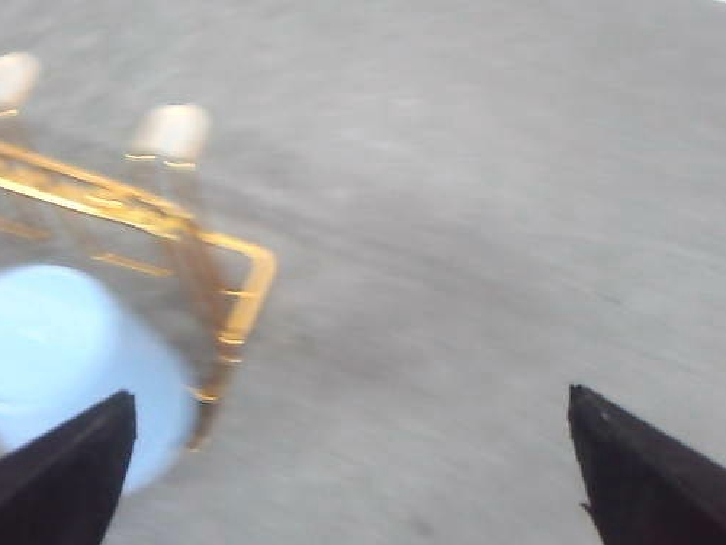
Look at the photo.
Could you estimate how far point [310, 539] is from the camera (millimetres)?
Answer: roughly 350 millimetres
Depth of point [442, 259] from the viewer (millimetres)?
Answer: roughly 419 millimetres
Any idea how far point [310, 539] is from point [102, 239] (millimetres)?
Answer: roughly 217 millimetres
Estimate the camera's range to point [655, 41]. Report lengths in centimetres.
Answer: roughly 50.3 centimetres
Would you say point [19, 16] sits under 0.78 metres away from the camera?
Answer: yes
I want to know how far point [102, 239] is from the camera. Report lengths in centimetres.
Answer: roughly 40.7 centimetres
